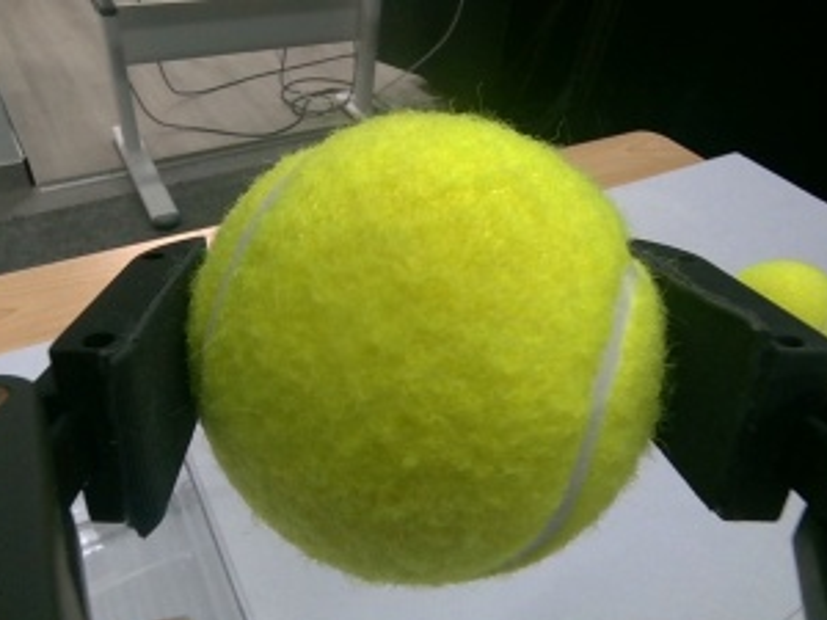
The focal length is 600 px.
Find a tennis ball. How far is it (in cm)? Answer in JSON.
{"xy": [425, 334], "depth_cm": 7.3}
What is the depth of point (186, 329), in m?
0.095
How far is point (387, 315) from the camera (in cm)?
7.4
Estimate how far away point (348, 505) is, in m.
0.079
